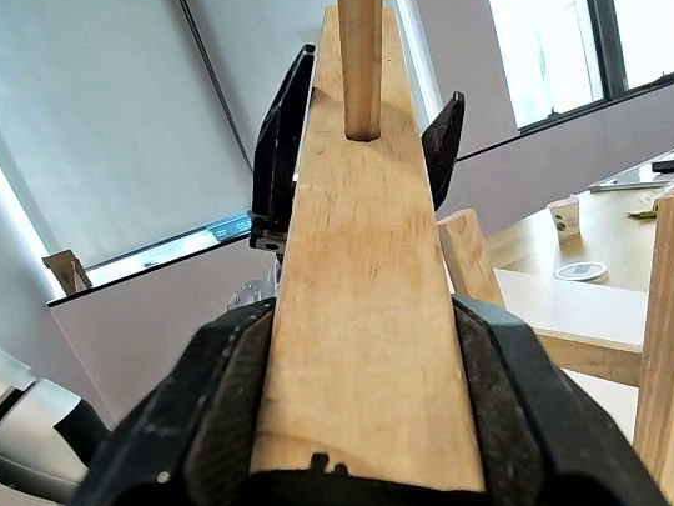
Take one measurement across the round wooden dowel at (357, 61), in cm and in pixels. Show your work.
Real size: about 1.1 cm
Edge pixels: (342, 61), (381, 61)
Apparent size = 381 - 342 = 39 px
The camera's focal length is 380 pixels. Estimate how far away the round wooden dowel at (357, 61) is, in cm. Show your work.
Distance from the camera = focal length * real size / apparent size = 380 * 1.1 / 39 = 10.7 cm
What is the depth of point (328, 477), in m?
0.067
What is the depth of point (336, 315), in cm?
8.7
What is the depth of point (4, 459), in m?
0.295
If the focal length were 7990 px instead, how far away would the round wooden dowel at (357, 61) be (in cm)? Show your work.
Distance from the camera = focal length * real size / apparent size = 7990 * 1.1 / 39 = 225.4 cm
